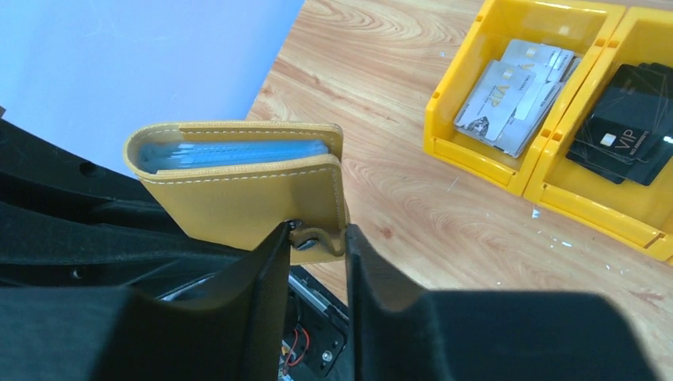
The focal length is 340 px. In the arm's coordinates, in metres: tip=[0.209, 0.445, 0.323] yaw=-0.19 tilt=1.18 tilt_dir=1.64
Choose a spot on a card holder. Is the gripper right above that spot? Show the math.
Card holder: at (228, 200)
Where the gripper would land: (319, 233)
Gap right in the image ≈ -0.012 m
Gap up in the image ≈ 0.008 m
Image right, in the arm's axes = (cos(yaw), sin(yaw)) = (cos(-0.19), sin(-0.19)) = (0.982, -0.189)
Image up, in the arm's axes = (-sin(yaw), cos(yaw)) = (0.189, 0.982)
Move = gap right × image right + gap up × image up = -0.012 × (0.982, -0.189) + 0.008 × (0.189, 0.982) = (-0.010, 0.010) m
Target = tip + move = (0.209, 0.445) + (-0.010, 0.010) = (0.199, 0.455) m
Distance to move = √((-0.010)² + 0.010²) = 0.014 m
Lined up (within 0.02 m)? 0.014 < 0.02, so yes
